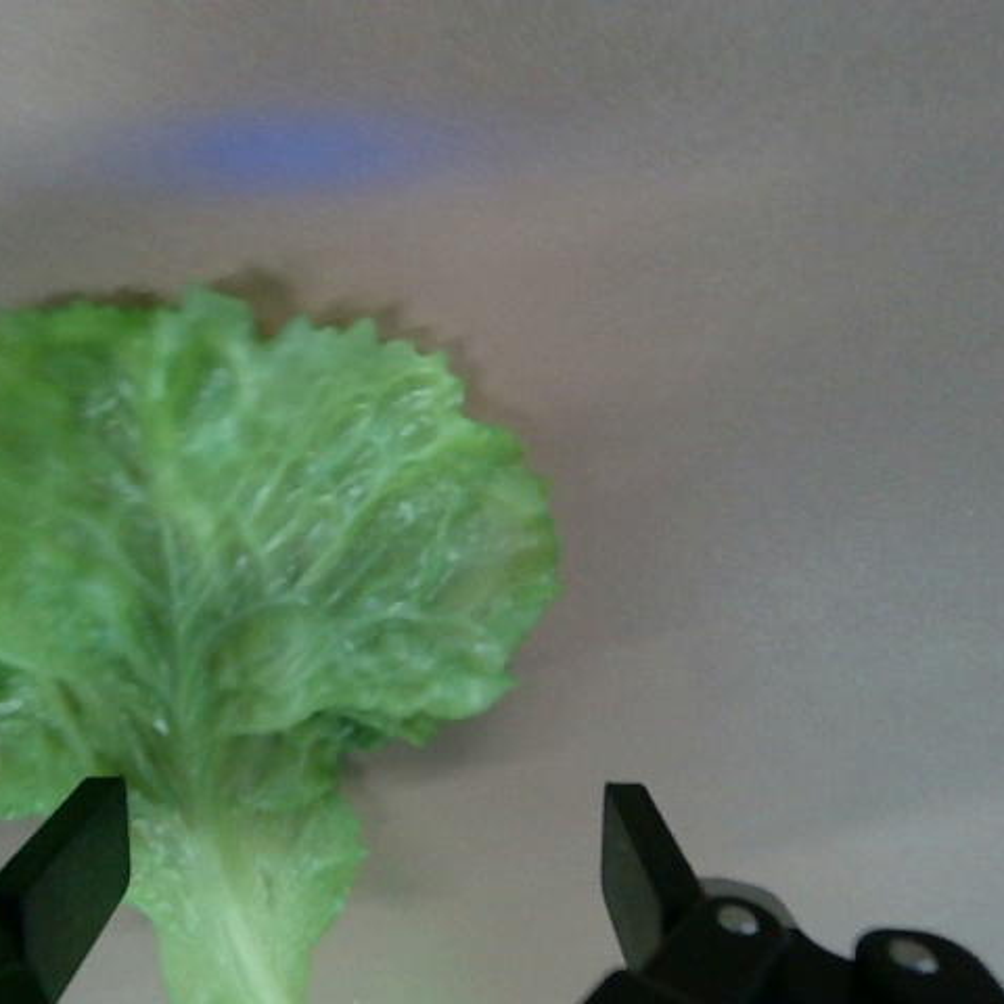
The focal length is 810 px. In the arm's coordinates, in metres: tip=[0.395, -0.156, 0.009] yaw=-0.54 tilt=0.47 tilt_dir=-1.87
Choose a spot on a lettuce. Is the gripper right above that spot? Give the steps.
Lettuce: at (172, 549)
Where the gripper would land: (366, 743)
Error right in the image ~ -0.027 m
Error up in the image ~ 0.068 m
Image right, in the arm's axes = (cos(yaw), sin(yaw)) = (cos(-0.54), sin(-0.54)) = (0.858, -0.514)
Image up, in the arm's axes = (-sin(yaw), cos(yaw)) = (0.514, 0.858)
Move = error right * image right + error up * image up = -0.027 * (0.858, -0.514) + 0.068 * (0.514, 0.858) = (0.012, 0.072) m
Goal = tip + move = (0.395, -0.156) + (0.012, 0.072) = (0.407, -0.084) m
Length of the move = sqrt(0.012**2 + 0.072**2) = 0.073 m
Lined up (within 0.02 m)? 0.073 >= 0.02, so no
